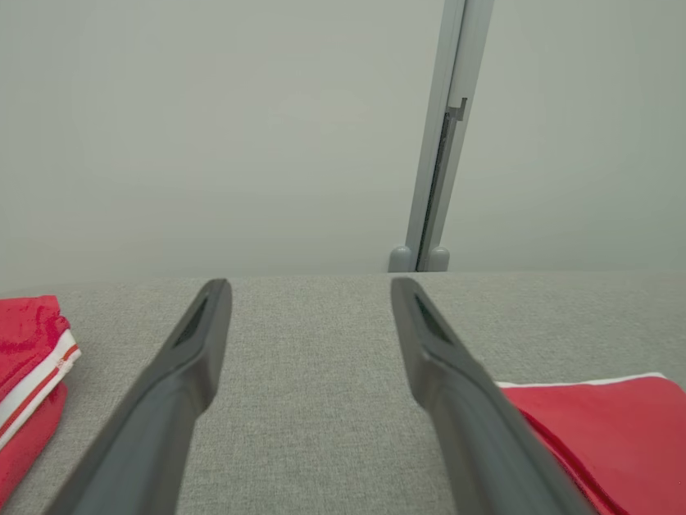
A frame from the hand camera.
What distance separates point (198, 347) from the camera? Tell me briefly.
I'd estimate 78 mm.
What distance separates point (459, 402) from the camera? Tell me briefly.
I'd estimate 71 mm.
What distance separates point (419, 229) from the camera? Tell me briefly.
I'd estimate 762 mm.
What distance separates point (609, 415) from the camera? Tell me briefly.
I'd estimate 221 mm.
